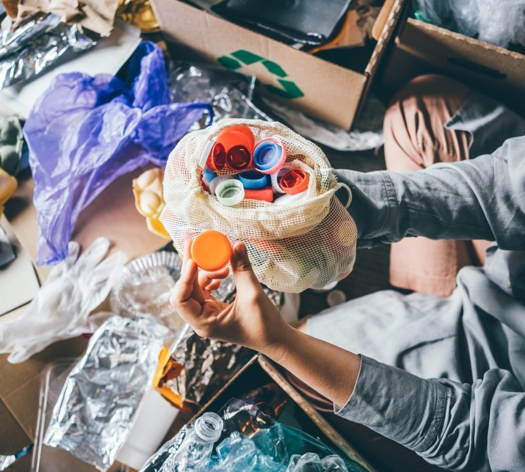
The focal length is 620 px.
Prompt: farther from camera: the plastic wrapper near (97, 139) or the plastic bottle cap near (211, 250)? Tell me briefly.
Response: Looks like the plastic wrapper.

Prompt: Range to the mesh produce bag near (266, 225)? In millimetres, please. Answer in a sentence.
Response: That's 653 mm.

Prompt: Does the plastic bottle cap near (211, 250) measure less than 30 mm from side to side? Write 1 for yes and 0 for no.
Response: 0

